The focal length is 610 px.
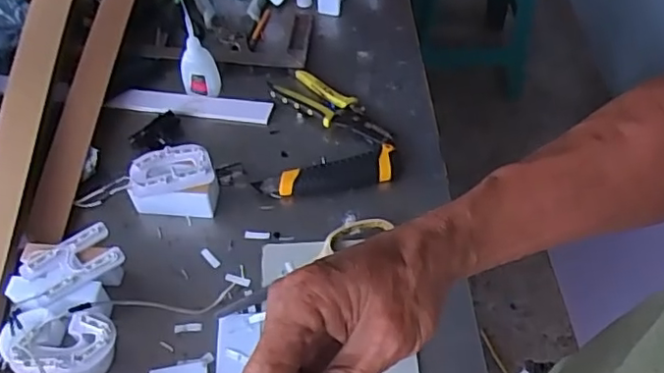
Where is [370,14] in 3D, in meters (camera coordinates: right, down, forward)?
(0.056, -0.247, 0.870)

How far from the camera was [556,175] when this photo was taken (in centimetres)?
34.4

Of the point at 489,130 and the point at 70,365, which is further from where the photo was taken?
the point at 489,130

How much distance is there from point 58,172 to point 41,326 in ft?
0.68

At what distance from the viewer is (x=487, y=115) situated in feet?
5.72

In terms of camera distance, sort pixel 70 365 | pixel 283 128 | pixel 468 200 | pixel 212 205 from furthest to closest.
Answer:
pixel 283 128 > pixel 212 205 > pixel 70 365 > pixel 468 200

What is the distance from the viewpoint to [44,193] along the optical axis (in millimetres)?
646

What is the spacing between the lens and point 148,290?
590 mm

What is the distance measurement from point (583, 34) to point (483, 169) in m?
0.50

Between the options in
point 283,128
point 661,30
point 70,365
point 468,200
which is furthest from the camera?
point 661,30

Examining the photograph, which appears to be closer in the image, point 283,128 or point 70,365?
point 70,365

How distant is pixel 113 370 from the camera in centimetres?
54.3

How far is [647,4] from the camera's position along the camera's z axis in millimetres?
1693

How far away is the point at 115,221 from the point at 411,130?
0.34 metres

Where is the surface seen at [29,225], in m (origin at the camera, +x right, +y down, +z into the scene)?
(-0.309, 0.040, 0.622)

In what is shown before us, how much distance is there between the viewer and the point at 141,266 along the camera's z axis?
605 mm

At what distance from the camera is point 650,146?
352mm

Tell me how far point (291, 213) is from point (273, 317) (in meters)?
0.37

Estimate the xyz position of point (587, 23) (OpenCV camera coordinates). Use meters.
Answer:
(0.742, -0.475, 1.764)

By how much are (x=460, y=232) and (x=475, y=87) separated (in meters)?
1.48

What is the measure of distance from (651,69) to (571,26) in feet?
0.87

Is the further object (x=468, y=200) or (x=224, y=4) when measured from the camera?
(x=224, y=4)

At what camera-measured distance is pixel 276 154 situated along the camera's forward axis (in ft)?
2.28
